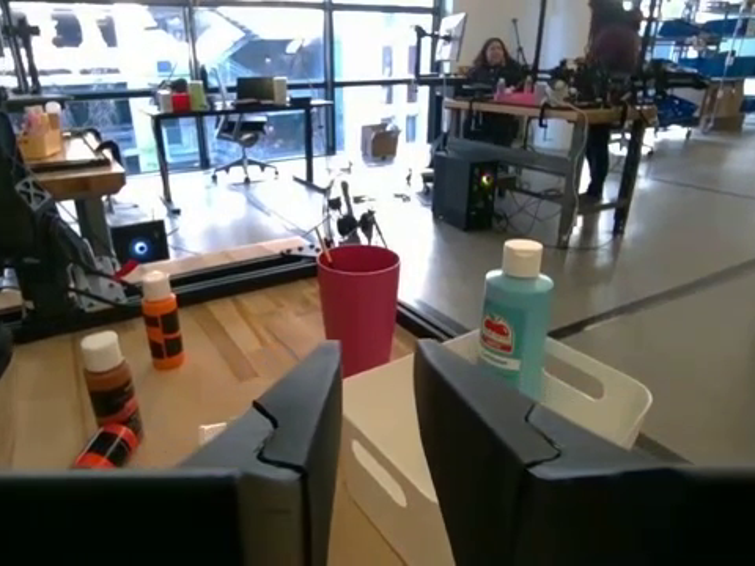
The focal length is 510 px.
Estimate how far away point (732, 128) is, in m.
5.546
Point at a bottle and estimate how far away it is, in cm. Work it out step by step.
Position in the image: (519, 288)
Endpoints: (483, 314), (548, 321)
Span in pixels = √((548 − 483)² + (321 − 314)²) = 65 px
Physical span ≈ 4.8 cm
Distance from the camera = focal length × physical span / span in pixels = 510 × 4.8 / 65 = 37.7 cm
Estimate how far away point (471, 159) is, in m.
3.396
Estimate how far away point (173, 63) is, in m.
4.272
